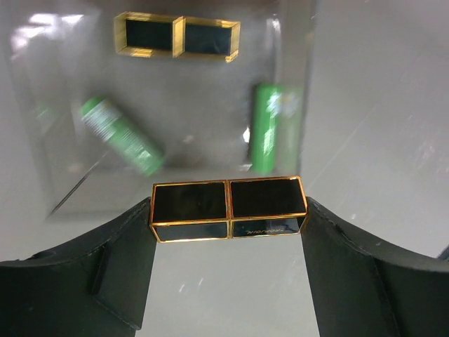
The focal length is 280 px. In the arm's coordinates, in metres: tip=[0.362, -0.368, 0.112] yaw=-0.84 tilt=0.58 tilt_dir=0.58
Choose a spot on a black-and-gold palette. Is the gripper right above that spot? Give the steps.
Black-and-gold palette: at (217, 210)
Where the gripper would land: (229, 204)
Error right in the picture ~ -0.007 m
Error up in the picture ~ 0.005 m (measured parallel to the ground, though from here the point appears below the landing spot)
Picture right, in the arm's axes = (cos(yaw), sin(yaw)) = (cos(-0.84), sin(-0.84)) = (0.667, -0.745)
Picture up, in the arm's axes = (-sin(yaw), cos(yaw)) = (0.745, 0.667)
Move = error right * picture right + error up * picture up = -0.007 * (0.667, -0.745) + 0.005 * (0.745, 0.667) = (-0.001, 0.009) m
Goal = tip + move = (0.362, -0.368) + (-0.001, 0.009) = (0.361, -0.359) m
Distance to move = sqrt((-0.001)**2 + 0.009**2) = 0.009 m
Lined up (within 0.02 m)? 0.009 < 0.02, so yes
